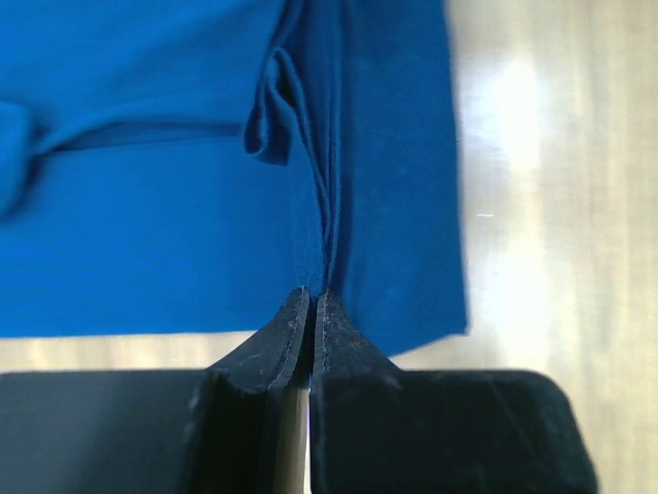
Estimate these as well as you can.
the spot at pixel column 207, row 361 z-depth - 0.228 metres
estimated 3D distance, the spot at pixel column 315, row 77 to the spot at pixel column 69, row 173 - 0.151 metres
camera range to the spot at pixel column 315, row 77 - 0.196 metres
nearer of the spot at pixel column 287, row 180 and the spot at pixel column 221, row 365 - The spot at pixel column 221, row 365
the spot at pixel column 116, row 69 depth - 0.214 metres
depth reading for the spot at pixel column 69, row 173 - 0.227 metres
